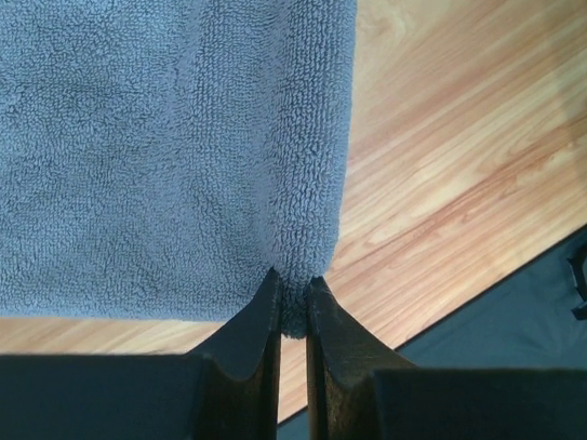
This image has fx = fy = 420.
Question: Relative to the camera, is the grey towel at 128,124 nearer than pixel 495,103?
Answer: Yes

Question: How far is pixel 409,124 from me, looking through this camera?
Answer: 8.6 in

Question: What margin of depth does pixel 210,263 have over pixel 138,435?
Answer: 5.1 in

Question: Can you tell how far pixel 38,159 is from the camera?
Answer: 6.2 in

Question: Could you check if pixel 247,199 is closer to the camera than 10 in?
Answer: Yes

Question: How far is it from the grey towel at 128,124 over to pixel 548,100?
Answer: 8.7 in

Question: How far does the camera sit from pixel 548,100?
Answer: 9.2 in

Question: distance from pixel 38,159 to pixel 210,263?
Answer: 2.9 in

